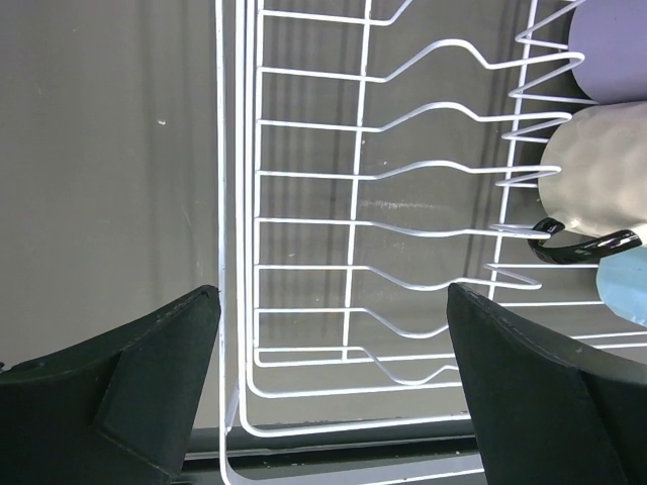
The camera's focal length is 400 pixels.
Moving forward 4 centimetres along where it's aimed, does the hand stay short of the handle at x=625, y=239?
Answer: Yep
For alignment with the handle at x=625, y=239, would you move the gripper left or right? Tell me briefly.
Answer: For the handle at x=625, y=239, it's right.
